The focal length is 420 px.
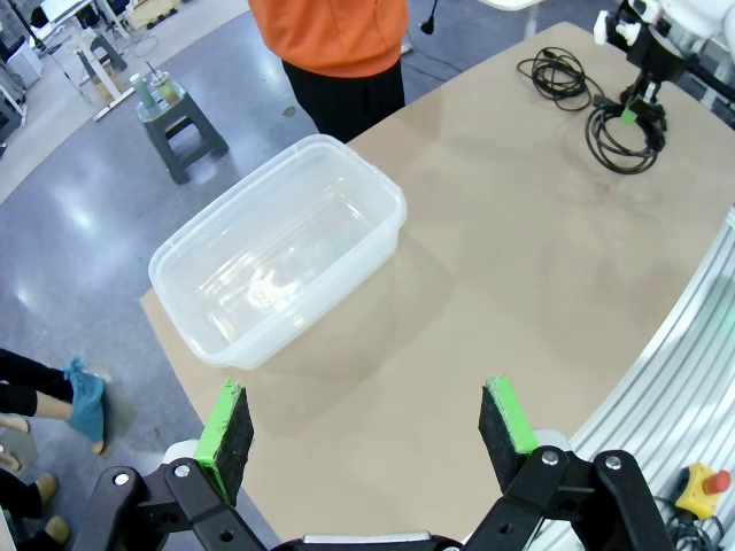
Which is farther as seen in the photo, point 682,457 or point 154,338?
point 154,338

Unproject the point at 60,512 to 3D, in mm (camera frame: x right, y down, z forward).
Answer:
(-1373, 1024, 1282)

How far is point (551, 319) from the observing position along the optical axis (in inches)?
21.15

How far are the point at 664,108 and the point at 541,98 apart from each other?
0.306m

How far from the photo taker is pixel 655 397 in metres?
0.585

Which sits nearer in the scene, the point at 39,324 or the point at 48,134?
the point at 39,324

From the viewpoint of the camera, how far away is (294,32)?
2.212 ft

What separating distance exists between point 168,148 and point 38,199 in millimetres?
1400

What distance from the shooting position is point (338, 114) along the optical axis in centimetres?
90.1

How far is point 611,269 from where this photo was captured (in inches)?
21.92

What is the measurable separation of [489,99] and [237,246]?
552 mm

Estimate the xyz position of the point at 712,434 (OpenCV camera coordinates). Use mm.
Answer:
(630, 276, 534)

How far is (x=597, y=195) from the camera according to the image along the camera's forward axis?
616 millimetres

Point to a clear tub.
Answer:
(357,167)

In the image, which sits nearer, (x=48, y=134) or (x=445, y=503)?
(x=445, y=503)

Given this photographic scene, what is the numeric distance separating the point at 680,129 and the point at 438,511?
2.841 ft

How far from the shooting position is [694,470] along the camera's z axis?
484mm

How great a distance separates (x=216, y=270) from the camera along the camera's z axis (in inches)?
24.43
